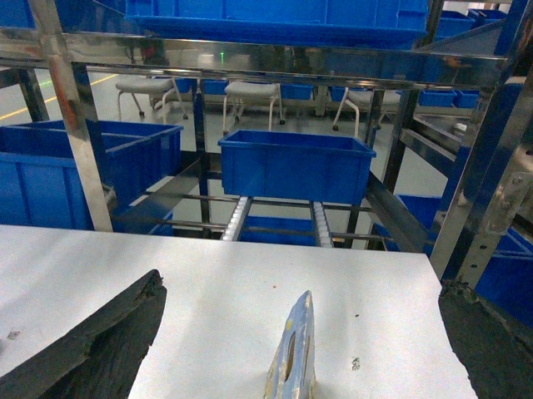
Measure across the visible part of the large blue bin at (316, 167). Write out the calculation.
Physical size ≈ 43.6 cm
Endpoints: (222, 160), (368, 172)
Apparent size = √((368 - 222)² + (172 - 160)²) = 146 px
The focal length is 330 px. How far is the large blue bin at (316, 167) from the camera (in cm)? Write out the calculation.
Distance from the camera = focal length · physical size / apparent size = 330 · 43.6 / 146 = 98.5 cm
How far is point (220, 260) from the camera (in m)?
0.58
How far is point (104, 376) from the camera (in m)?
0.07
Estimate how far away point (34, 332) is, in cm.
44.5
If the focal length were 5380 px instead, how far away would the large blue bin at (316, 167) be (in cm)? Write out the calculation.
Distance from the camera = focal length · physical size / apparent size = 5380 · 43.6 / 146 = 1606.6 cm
